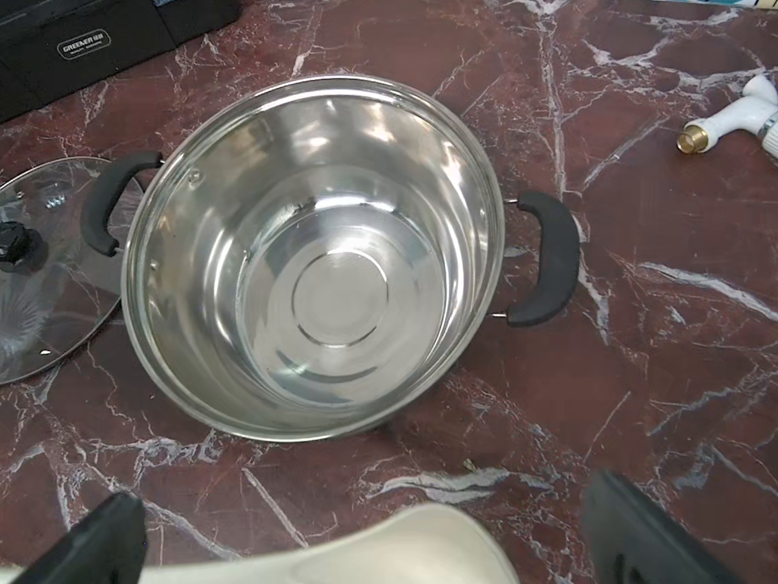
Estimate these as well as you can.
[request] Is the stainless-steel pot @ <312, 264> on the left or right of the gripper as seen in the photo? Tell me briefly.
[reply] Left!
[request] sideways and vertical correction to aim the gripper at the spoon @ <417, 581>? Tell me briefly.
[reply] Shift 2.2 centimetres to the right and 11.5 centimetres down.
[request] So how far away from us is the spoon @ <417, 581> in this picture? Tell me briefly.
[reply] Looks like 18.8 centimetres.
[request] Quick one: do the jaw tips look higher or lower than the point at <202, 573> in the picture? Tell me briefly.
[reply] The jaw tips are higher in the picture.
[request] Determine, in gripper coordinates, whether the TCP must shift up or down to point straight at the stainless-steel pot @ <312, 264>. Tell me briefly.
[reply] You'd move down.
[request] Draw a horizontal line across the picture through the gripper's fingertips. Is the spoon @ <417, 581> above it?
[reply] No.
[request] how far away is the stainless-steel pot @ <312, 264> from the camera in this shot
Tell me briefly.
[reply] The stainless-steel pot @ <312, 264> sits about 43.1 centimetres away.
